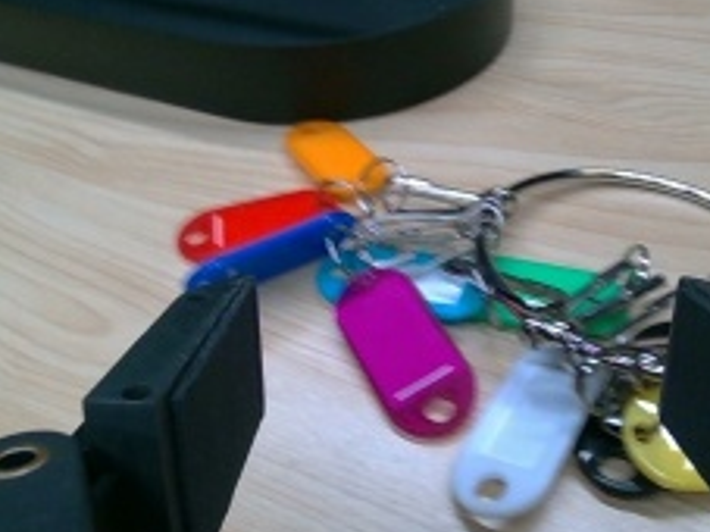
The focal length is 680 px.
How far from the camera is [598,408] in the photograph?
0.436ft

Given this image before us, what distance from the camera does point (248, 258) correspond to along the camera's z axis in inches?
6.99

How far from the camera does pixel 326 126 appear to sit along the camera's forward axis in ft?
0.757

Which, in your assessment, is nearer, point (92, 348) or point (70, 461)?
point (70, 461)

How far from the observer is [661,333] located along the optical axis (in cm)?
14.1

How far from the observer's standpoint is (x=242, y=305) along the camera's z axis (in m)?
0.092

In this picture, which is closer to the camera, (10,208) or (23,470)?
(23,470)

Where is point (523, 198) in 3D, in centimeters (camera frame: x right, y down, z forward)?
(5.1, -2.0, 20.0)

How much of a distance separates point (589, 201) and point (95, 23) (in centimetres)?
18.0

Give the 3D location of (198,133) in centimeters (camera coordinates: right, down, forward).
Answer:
(-5.4, -4.6, 24.4)

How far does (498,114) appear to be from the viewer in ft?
0.762

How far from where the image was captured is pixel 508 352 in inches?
6.28

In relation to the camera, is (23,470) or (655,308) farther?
(655,308)

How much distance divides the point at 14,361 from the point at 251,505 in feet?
0.257

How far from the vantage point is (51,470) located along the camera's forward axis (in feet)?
0.206

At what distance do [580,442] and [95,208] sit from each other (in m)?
0.161

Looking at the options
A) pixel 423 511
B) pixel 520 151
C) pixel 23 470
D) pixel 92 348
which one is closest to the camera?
pixel 23 470

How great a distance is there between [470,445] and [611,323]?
0.040 m

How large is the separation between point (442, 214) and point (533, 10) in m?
0.144

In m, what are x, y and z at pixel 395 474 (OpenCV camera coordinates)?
(0.009, 0.044, 0.141)

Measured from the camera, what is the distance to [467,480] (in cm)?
13.3

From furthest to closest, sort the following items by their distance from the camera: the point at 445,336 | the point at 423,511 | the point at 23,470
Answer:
the point at 445,336 > the point at 423,511 > the point at 23,470

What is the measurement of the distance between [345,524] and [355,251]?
7.2 centimetres
